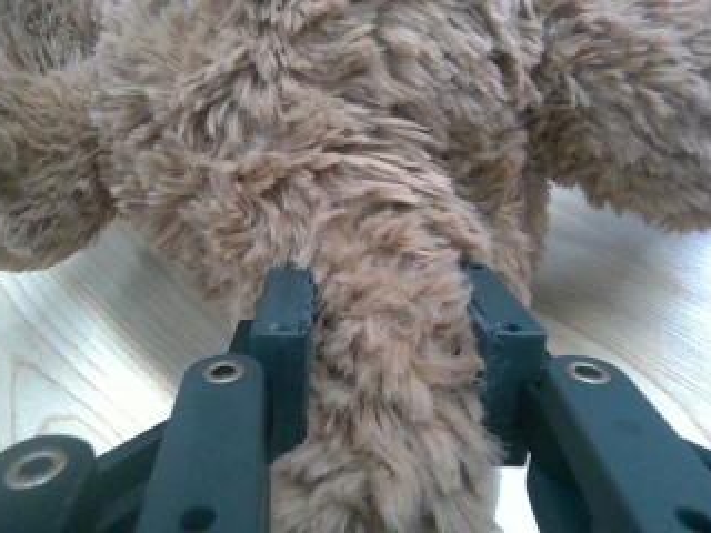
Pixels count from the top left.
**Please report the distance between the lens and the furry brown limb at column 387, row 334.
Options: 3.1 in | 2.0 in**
3.1 in

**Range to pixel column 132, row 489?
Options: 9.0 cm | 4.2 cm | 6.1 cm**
6.1 cm

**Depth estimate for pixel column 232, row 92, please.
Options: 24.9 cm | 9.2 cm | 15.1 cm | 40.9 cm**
9.2 cm

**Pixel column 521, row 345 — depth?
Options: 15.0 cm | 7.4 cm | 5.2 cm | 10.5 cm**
7.4 cm

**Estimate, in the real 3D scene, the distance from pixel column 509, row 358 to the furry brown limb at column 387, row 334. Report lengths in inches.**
0.8 in.

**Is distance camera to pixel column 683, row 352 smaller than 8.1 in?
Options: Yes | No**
Yes

